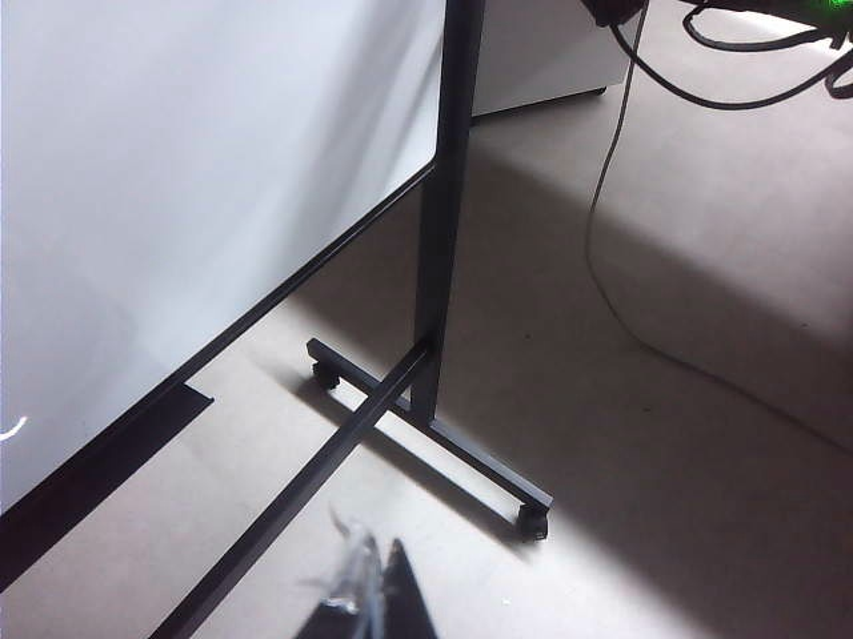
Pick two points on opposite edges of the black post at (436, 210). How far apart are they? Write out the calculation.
Actual span ≈ 4.3 cm
Opposite edges: (421, 208), (459, 213)
Span in the image = √((459 - 421)² + (213 - 208)²) = 38 px
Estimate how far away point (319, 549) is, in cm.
102.7
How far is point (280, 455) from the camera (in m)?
1.124
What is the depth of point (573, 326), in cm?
133.6
